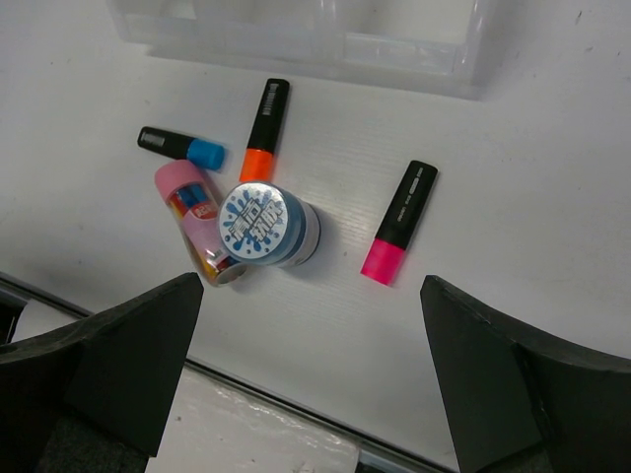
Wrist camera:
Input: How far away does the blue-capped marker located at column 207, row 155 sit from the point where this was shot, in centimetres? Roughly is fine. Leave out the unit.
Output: 38
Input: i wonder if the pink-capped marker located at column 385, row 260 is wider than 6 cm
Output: No.
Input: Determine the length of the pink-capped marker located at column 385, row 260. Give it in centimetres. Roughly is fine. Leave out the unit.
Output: 10
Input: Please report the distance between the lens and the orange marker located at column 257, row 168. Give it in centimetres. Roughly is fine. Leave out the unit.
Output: 36
